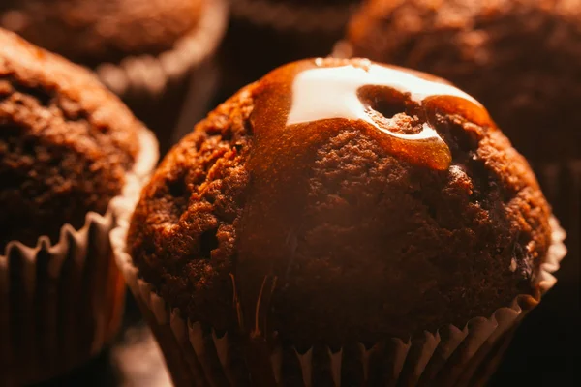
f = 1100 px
Prompt: What is the maximum extent of the baked dome of muffin seen at column 340, row 210? No need to be exact.
Response: 0.07 metres.

